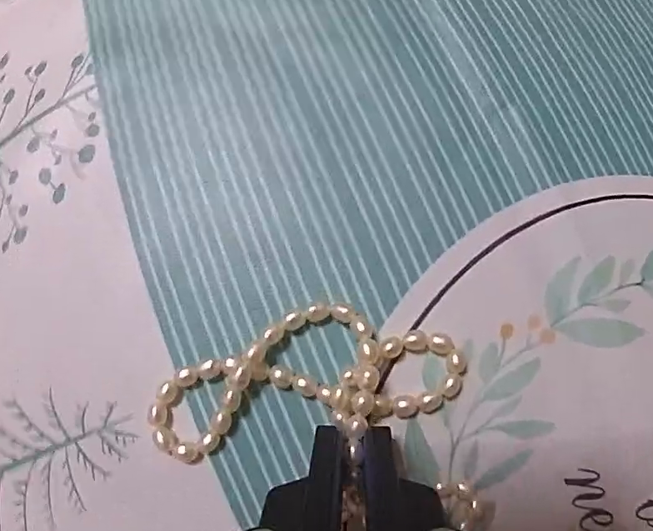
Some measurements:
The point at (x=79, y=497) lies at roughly 0.126 m from the camera.
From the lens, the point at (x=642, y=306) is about 0.130 m away.
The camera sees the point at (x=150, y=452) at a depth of 0.128 m.
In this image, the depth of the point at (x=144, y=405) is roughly 0.131 m.
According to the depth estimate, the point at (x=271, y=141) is 0.144 m from the camera.
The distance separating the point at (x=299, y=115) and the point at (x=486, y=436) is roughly 0.104 m.
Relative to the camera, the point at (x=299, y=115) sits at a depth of 0.145 m.
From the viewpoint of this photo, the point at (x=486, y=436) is 0.126 m away.
